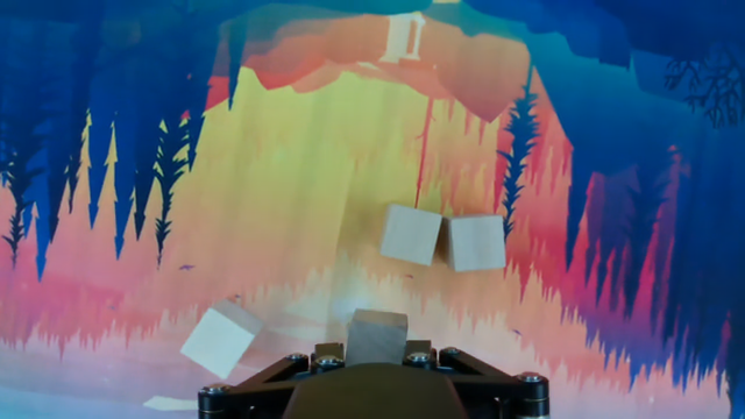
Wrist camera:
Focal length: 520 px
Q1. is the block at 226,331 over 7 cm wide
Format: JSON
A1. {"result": false}

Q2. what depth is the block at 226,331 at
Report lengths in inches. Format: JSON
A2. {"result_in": 11.6}

